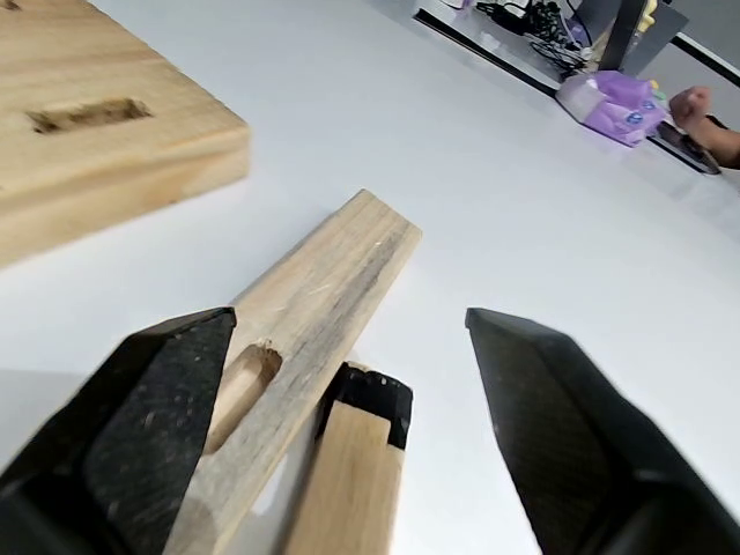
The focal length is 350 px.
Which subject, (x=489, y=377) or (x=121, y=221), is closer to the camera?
(x=489, y=377)

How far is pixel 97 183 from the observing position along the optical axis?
13.2 centimetres

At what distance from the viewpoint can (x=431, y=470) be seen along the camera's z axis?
0.133 m

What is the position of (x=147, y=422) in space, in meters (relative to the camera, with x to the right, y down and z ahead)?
(-0.039, 0.022, 0.062)

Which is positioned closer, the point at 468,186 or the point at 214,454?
the point at 214,454

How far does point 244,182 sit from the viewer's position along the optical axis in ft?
0.610

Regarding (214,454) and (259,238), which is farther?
(259,238)

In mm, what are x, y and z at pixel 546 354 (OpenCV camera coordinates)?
(34, 11, 66)

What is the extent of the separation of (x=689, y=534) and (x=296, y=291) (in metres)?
0.116

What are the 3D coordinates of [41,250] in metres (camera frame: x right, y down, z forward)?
(-0.119, -0.017, 0.129)

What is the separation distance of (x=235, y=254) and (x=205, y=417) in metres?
0.092

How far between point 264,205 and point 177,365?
0.127 m

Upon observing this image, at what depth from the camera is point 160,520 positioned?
6.7cm

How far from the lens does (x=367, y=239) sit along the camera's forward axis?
6.34 inches

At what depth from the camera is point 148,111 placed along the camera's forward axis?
0.504 ft

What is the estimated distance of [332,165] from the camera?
22.2cm

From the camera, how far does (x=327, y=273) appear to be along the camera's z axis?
14.2cm

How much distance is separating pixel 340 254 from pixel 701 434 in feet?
0.793

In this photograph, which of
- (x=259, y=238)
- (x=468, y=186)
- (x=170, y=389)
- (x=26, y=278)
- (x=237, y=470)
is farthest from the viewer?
(x=468, y=186)

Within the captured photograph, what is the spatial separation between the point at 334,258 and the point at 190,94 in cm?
10.9

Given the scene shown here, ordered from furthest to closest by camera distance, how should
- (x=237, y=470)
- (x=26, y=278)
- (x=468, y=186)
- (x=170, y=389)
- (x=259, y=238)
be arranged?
(x=468, y=186), (x=259, y=238), (x=26, y=278), (x=237, y=470), (x=170, y=389)

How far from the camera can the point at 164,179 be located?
15.2 centimetres

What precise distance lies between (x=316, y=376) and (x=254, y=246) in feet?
0.259
